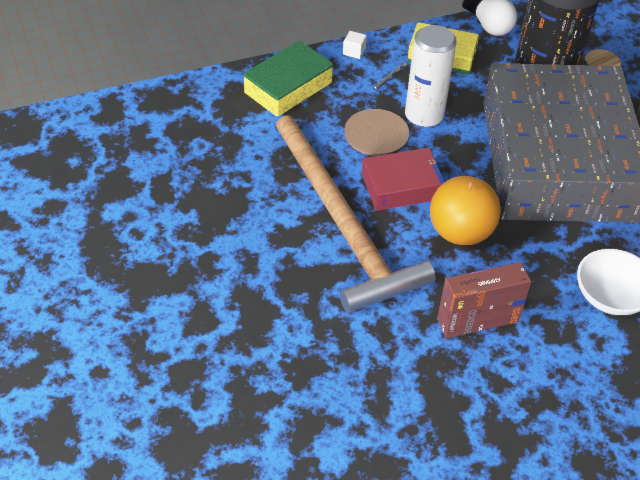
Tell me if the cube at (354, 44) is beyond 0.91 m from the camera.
yes
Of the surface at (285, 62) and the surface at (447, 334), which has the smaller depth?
Going with the surface at (447, 334).
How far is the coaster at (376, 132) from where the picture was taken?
About 1.35 m from the camera.
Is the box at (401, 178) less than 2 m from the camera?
yes
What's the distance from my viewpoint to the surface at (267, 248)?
I'd say 1.22 m.
